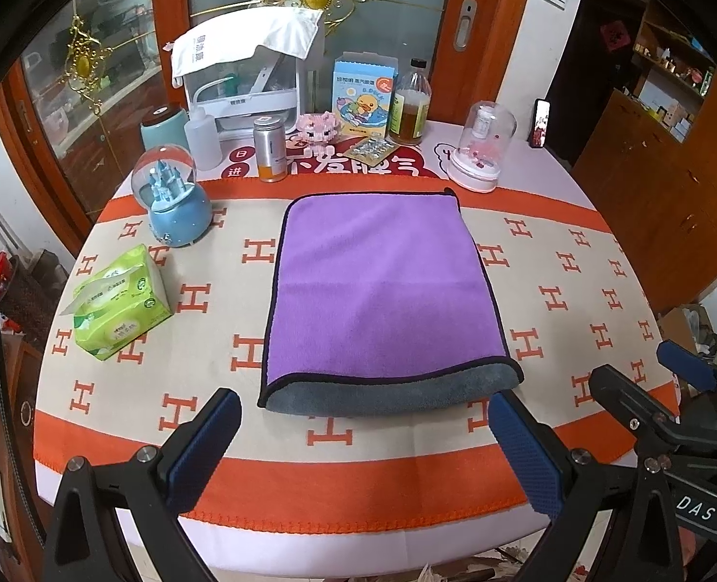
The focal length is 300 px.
Query: Find the depth of pixel <587, 229>. Give it in inches.
Result: From the viewpoint of this photo, pixel <587, 229> is 20.0 in away.
Query: From the camera's viewpoint, is pixel <500, 191> closer in than pixel <385, 421>? (yes/no)
Result: No.
Query: Tell me which of pixel <265, 97> and pixel <291, 324> is more distant from the lens.
Result: For pixel <265, 97> versus pixel <291, 324>, the deeper object is pixel <265, 97>.
